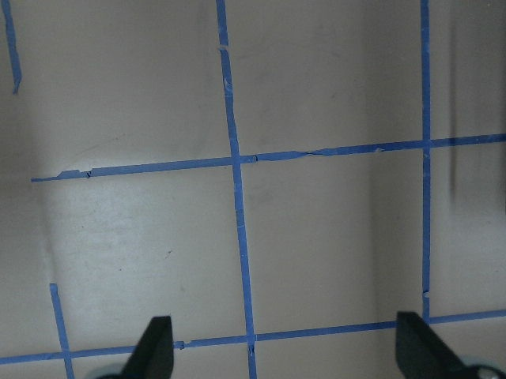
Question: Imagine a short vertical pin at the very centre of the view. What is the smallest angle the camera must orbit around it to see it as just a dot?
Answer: 10°

